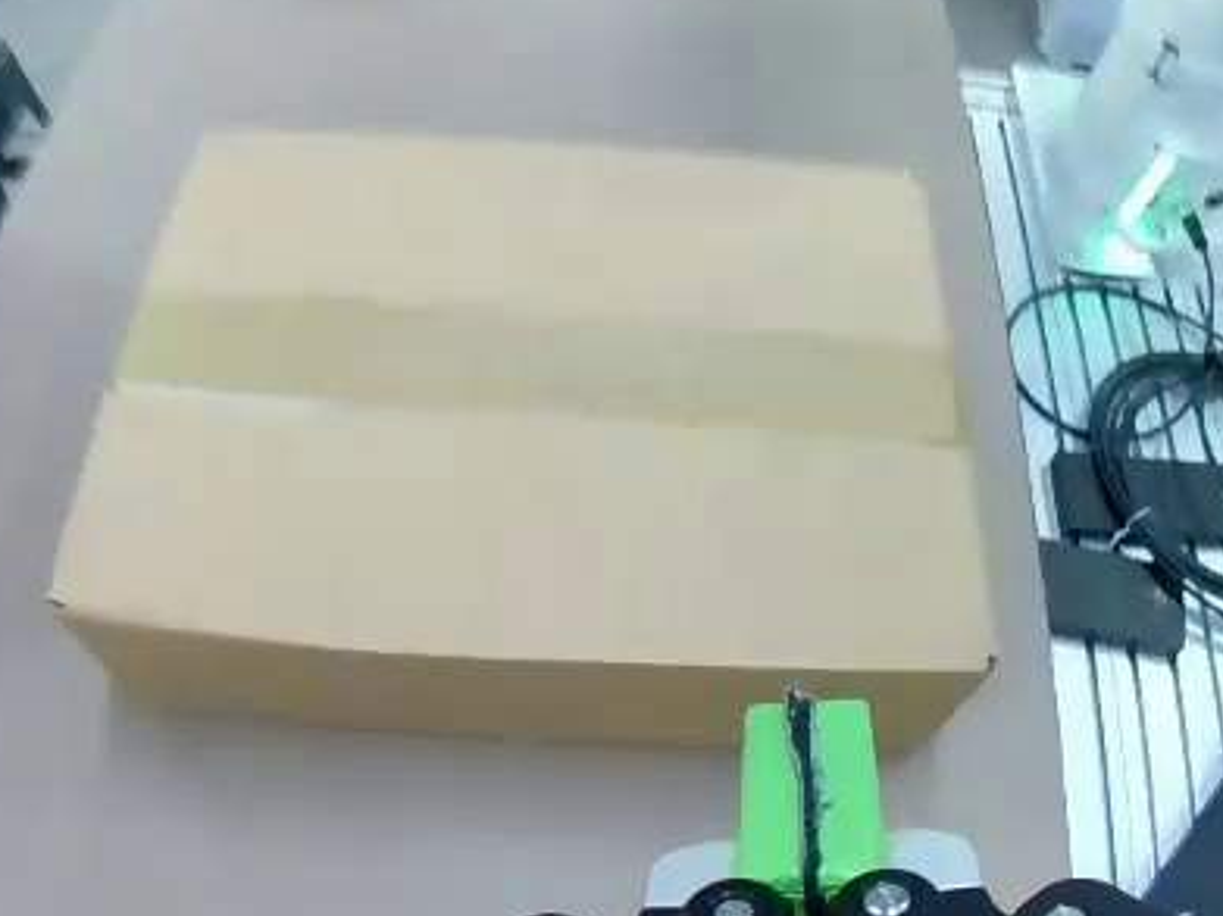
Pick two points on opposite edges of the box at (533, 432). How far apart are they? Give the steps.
Real size ≈ 26.5 cm
Opposite edges: (516, 737), (550, 144)
Size in the image = √((550 − 516)² + (737 − 144)²) = 594 px
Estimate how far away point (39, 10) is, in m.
1.942
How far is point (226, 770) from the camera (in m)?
0.447
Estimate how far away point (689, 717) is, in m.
0.438
